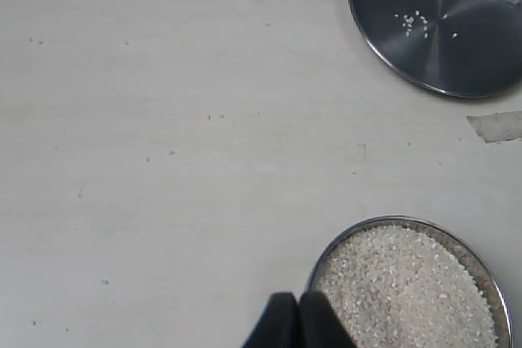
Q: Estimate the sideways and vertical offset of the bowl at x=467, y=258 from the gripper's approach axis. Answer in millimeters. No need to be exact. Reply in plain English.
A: The sideways and vertical offset from the gripper's axis to the bowl at x=467, y=258 is 123 millimetres to the right and 93 millimetres down.
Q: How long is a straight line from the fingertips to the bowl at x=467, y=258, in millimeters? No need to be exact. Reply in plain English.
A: The bowl at x=467, y=258 sits 265 millimetres from the gripper's fingertips.
